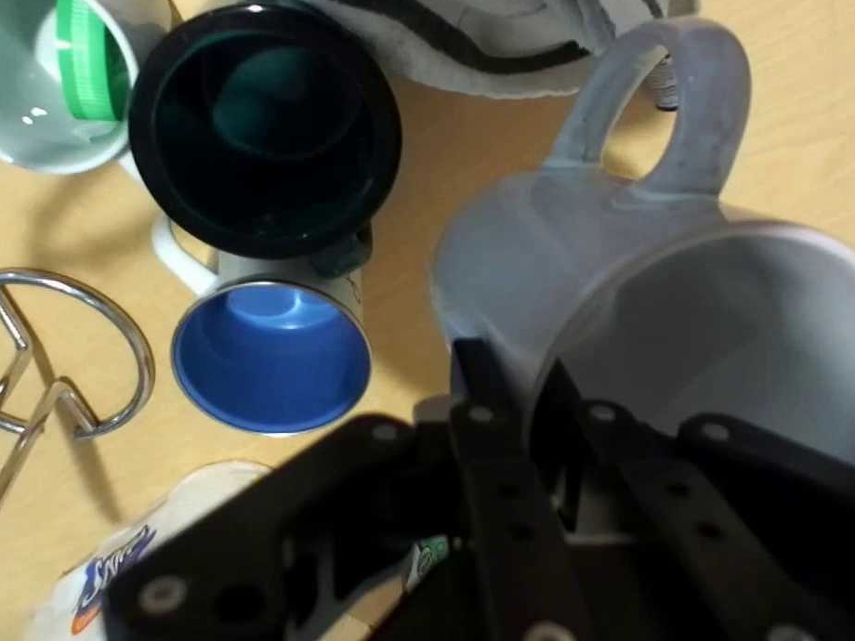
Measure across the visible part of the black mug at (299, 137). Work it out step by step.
Actual size ~ 9.6 cm
Opposite edges: (135, 82), (396, 171)
Size in the image = sqrt((396 - 135)**2 + (171 - 82)**2) = 276 px
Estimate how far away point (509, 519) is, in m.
0.091
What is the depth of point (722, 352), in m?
0.201
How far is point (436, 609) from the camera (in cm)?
8.4
